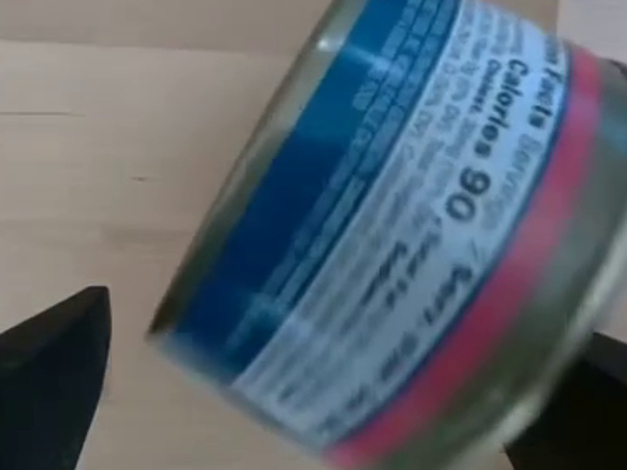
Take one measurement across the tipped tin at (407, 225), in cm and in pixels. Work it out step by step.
Physical span ≈ 4.7 cm
Edges: (255, 132), (589, 336)
Apparent span = sqrt((589 - 255)^2 + (336 - 132)^2) = 391 px
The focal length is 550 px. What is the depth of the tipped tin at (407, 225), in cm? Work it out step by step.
Depth = focal length * physical span / apparent span = 550 * 4.7 / 391 = 6.6 cm
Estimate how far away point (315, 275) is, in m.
0.064
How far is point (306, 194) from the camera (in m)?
0.062
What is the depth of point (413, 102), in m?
0.062
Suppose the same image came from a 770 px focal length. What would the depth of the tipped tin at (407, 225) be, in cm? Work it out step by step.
Depth = focal length * physical span / apparent span = 770 * 4.7 / 391 = 9.3 cm
